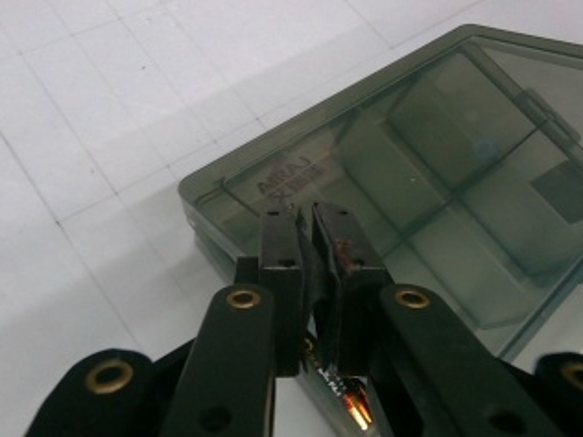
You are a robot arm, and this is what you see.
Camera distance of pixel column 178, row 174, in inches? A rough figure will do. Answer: I'd say 8 inches.
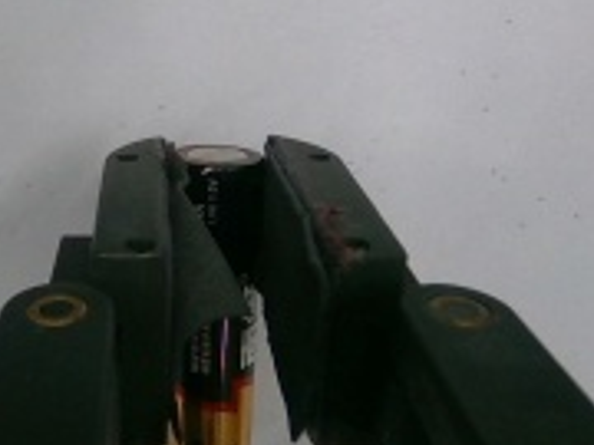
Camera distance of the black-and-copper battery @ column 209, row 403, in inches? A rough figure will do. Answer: I'd say 4 inches.
